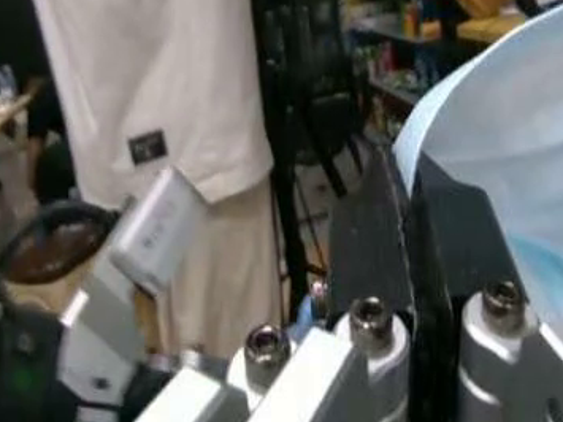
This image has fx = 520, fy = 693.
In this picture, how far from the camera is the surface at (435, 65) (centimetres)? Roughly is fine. 232 centimeters
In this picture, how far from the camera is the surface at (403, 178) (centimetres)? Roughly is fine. 13 centimeters
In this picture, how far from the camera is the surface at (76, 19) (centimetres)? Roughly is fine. 68 centimeters
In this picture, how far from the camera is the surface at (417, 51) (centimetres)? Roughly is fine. 252 centimeters
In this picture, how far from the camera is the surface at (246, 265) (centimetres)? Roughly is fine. 80 centimeters
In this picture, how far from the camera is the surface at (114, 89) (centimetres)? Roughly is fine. 70 centimeters
